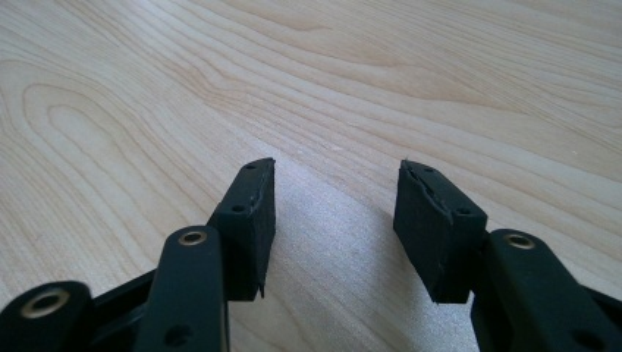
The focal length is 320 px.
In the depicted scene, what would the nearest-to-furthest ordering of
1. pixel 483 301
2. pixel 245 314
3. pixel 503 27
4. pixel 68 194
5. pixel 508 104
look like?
pixel 483 301 → pixel 245 314 → pixel 68 194 → pixel 508 104 → pixel 503 27

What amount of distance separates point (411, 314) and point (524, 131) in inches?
3.78

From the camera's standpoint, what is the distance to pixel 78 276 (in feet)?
0.319

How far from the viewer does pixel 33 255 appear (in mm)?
101

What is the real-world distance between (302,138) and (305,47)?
0.206 ft

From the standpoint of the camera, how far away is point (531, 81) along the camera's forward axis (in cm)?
15.5

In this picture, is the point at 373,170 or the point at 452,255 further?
the point at 373,170

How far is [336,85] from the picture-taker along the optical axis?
0.150 m

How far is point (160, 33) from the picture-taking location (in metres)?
0.173

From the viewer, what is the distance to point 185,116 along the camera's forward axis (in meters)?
0.137

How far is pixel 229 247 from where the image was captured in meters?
0.071

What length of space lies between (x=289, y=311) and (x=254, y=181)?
41 mm

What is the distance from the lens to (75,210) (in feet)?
0.362

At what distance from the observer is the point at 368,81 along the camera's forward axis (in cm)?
15.2

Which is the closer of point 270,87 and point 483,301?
point 483,301

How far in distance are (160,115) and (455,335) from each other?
0.136m

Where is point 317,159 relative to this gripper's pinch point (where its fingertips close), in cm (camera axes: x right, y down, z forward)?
(-0.6, -1.3, 1.3)

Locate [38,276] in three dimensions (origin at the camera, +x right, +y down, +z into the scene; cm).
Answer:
(-8.3, 3.1, 9.7)

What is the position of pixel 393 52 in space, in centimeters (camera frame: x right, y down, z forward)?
(4.4, -6.5, 16.6)

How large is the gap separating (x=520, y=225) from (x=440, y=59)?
9.4 centimetres

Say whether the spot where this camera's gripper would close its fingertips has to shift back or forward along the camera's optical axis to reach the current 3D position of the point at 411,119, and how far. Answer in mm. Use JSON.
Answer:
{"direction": "forward", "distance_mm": 26}

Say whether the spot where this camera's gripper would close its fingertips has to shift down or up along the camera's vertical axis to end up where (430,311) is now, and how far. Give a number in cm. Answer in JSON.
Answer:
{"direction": "down", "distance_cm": 3.4}

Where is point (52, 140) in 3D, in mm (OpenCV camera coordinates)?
(-105, -14, 128)

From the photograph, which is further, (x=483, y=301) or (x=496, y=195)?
(x=496, y=195)

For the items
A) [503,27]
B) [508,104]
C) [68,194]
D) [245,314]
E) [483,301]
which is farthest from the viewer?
[503,27]

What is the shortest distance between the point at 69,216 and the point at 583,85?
8.94 inches

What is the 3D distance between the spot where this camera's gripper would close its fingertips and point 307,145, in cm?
2.7
